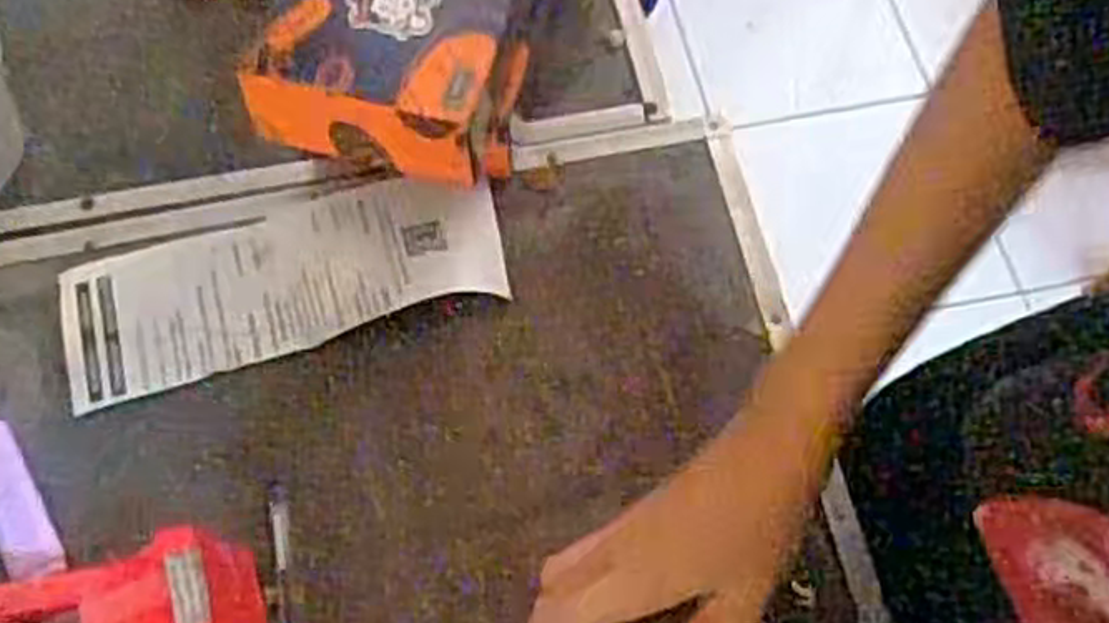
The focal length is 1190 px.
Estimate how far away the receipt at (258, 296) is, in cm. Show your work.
Edge pixels: (61, 343), (496, 220)
Actual span ≈ 22.5 cm
Span in the image = √((496 − 61)² + (343 − 220)²) = 452 px
Distance = focal length × actual span / span in the image = 1190 × 22.5 / 452 = 59.2 cm
